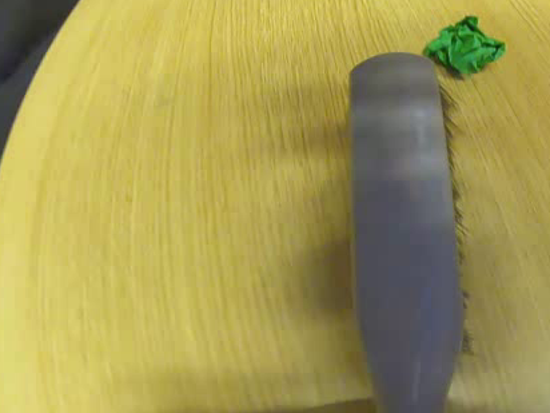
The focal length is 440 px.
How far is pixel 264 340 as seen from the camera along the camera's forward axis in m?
0.178

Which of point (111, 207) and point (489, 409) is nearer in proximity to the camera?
point (489, 409)

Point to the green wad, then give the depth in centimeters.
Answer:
[466,43], 21.5 centimeters

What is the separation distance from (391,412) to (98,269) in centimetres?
18.5

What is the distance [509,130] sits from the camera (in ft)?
0.639

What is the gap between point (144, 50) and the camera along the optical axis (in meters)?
0.312

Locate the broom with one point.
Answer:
(402,247)

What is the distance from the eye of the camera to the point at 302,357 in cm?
16.9

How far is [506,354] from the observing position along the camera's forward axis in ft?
0.476

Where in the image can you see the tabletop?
[196,262]

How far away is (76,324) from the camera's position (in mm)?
212

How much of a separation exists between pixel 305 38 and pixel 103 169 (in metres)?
0.162

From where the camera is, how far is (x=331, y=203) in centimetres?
20.0

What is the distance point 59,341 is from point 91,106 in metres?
0.186

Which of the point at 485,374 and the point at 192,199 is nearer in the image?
the point at 485,374

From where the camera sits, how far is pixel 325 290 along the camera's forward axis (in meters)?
0.180

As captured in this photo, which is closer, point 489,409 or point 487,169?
point 489,409

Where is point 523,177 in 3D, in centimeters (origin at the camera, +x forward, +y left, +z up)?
(18.0, -12.0, 1.8)

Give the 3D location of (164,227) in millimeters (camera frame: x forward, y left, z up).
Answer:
(221, 60, -12)

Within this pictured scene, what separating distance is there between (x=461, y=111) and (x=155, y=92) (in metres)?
0.201
